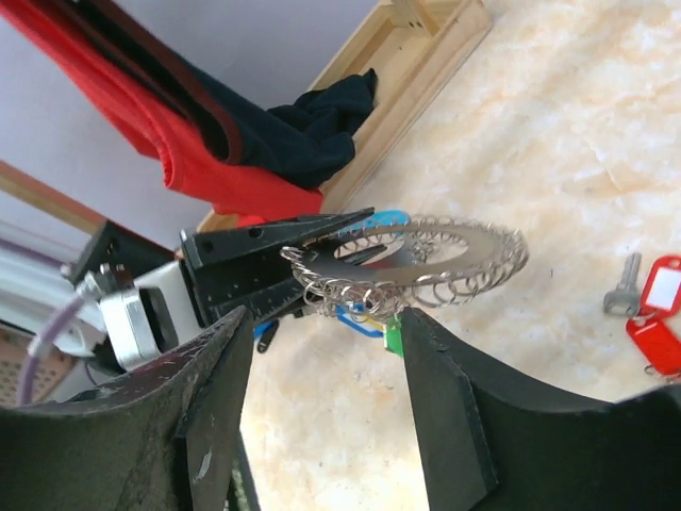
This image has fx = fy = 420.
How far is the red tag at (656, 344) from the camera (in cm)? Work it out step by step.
True span ≈ 2.1 cm
Edge pixels: (644, 354), (671, 333)
Span in pixels = √((671 − 644)² + (354 − 333)²) = 34 px
Depth = focal length × true span / span in pixels = 420 × 2.1 / 34 = 25.9 cm
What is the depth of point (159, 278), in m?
0.268
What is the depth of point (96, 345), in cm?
52.2
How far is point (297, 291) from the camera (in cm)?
28.0
